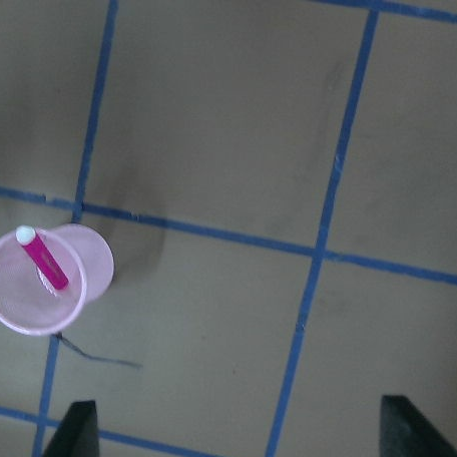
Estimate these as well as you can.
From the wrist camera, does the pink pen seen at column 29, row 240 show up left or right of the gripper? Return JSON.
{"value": "left"}
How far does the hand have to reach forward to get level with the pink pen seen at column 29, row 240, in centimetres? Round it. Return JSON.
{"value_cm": 21}
